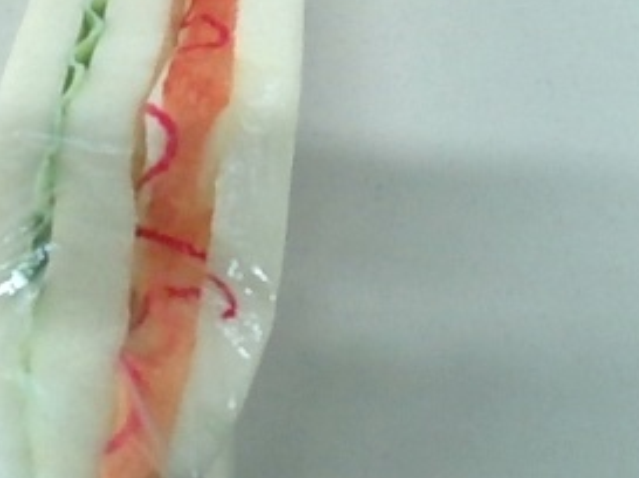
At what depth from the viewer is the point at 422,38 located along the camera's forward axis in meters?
0.239

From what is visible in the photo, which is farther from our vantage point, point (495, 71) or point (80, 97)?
point (495, 71)

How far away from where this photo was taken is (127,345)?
115 mm

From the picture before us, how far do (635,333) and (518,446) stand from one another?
0.046 meters

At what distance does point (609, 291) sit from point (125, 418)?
7.46 inches

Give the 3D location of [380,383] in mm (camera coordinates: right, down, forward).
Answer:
(16, 40, 266)

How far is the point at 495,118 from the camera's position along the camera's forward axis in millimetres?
250

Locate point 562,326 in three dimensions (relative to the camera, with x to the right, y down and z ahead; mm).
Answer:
(67, 24, 272)

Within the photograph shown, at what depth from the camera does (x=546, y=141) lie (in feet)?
0.834

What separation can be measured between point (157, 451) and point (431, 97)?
15.4 centimetres

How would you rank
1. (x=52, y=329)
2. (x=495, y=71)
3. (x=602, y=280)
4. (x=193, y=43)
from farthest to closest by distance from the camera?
(x=602, y=280)
(x=495, y=71)
(x=193, y=43)
(x=52, y=329)

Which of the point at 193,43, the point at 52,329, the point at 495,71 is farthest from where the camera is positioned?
the point at 495,71

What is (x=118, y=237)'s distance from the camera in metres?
0.116

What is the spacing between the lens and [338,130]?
9.54 inches

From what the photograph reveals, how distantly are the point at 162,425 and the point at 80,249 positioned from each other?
24 millimetres

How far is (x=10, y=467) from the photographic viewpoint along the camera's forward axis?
10.8 cm

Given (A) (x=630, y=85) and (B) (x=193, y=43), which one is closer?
(B) (x=193, y=43)

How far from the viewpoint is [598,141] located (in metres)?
0.257

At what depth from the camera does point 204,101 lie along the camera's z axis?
127 mm

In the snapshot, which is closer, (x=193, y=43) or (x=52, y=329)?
(x=52, y=329)

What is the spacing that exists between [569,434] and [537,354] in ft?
0.091

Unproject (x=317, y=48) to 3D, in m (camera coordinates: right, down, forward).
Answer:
(-0.001, -0.050, 0.235)

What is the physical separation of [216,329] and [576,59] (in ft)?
0.539
